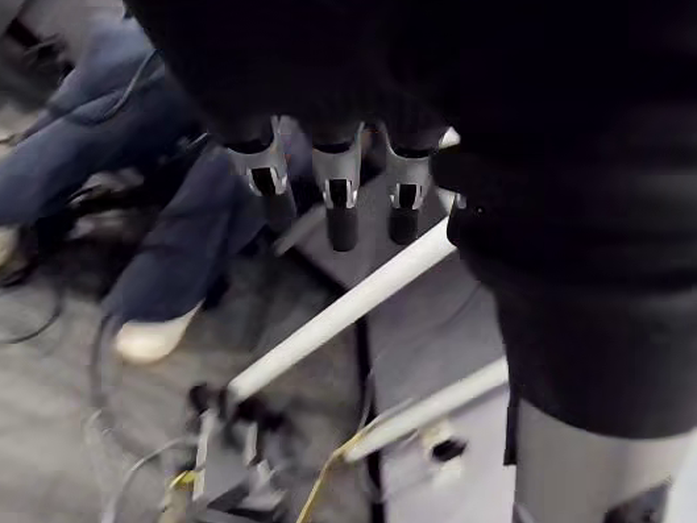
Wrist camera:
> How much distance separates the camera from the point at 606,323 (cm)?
Roughly 9 cm.
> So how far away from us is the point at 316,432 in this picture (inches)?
It's 36 in away.
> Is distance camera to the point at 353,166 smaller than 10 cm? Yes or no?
No.
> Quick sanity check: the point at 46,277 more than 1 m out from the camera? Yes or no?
No.
